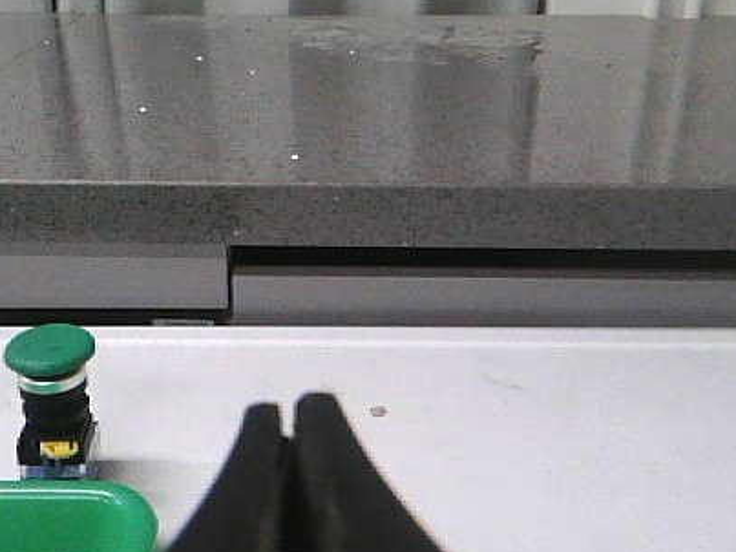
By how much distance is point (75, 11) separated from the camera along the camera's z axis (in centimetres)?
104.4

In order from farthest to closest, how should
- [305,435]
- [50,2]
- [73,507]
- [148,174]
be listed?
[50,2], [148,174], [73,507], [305,435]

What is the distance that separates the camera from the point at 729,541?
0.415 m

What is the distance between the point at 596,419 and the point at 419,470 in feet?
0.355

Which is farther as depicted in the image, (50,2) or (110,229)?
(50,2)

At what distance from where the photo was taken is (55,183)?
1.644 feet

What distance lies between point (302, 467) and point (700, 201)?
490mm

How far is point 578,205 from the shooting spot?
1.751 feet

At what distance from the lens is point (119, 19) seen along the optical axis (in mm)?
1015

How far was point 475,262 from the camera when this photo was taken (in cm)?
57.0

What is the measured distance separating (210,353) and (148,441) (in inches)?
3.45

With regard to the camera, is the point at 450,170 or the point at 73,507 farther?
the point at 450,170

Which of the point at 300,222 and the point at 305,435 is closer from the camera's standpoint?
the point at 305,435

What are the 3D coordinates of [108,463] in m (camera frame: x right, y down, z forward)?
(-0.126, 0.091, 0.433)

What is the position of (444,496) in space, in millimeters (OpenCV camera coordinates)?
(35, 101, 428)

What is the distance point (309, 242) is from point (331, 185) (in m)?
0.037

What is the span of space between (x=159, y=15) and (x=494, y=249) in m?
0.644

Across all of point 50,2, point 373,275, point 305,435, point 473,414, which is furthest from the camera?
point 50,2

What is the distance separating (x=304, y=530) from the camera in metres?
0.089

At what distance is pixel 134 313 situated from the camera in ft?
1.831

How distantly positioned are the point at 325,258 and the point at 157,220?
113 millimetres

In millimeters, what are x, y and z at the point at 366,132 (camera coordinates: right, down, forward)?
(-1, -99, 616)

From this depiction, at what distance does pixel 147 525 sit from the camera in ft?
1.193
